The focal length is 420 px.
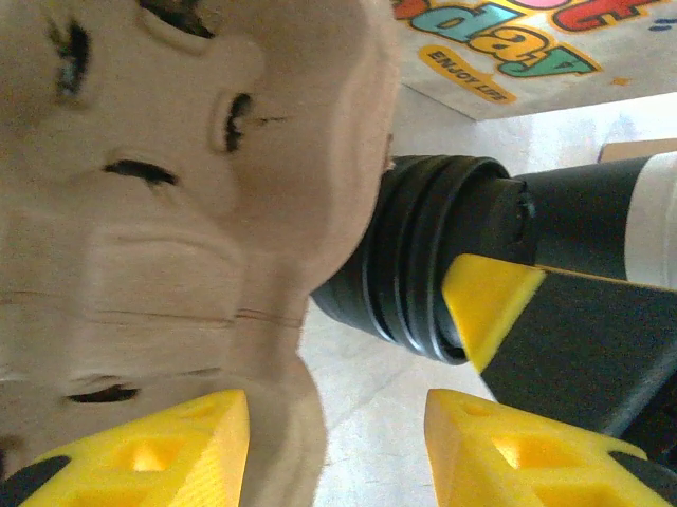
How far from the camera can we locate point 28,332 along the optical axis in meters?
0.076

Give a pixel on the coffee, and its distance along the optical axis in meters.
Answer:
[434,264], 0.143 meters

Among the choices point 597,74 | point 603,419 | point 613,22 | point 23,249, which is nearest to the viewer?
point 23,249

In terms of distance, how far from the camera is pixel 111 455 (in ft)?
0.214

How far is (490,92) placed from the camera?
22.1 centimetres

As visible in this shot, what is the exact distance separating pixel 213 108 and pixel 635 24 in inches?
5.87

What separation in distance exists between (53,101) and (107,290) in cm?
5.7

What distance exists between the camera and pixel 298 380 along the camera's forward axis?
4.48 inches

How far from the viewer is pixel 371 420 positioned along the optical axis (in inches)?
9.56

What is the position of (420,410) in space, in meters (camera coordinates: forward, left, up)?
(0.269, -0.057, -0.101)

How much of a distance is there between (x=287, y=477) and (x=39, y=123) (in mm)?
112

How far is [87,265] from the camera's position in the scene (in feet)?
0.258

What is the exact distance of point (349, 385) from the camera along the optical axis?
0.229 meters

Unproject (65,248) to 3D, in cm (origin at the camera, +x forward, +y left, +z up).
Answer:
(7.8, 5.1, 0.1)

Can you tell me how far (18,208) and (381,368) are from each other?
0.664 ft

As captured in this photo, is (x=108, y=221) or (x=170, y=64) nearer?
(x=108, y=221)

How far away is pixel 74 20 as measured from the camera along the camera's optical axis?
10.3cm

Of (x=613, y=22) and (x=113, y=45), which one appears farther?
(x=613, y=22)
